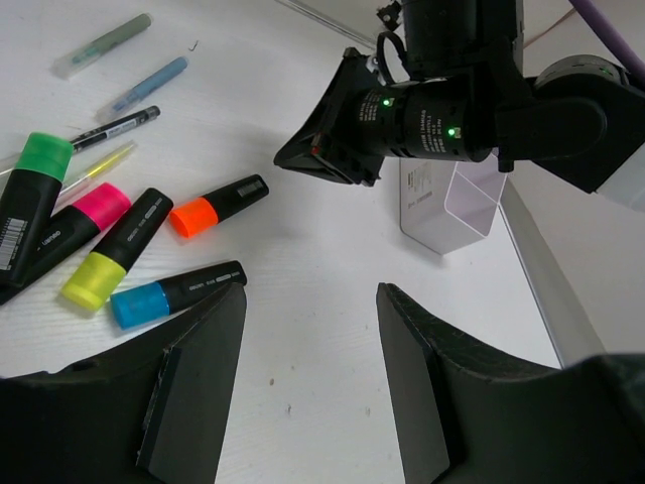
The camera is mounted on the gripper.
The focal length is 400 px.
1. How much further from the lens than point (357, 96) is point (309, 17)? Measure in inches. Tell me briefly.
Approximately 11 inches.
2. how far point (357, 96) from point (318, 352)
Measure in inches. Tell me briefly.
Roughly 9 inches.
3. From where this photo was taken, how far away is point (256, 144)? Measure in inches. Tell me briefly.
I'd say 16 inches.
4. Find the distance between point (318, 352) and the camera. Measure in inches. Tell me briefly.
The camera is 14 inches from point (318, 352).
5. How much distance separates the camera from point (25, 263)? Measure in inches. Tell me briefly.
9 inches from the camera.
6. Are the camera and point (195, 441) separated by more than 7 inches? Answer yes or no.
no
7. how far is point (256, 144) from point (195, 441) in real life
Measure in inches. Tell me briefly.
Just about 14 inches.
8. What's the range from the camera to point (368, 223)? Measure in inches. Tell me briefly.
19 inches, roughly.
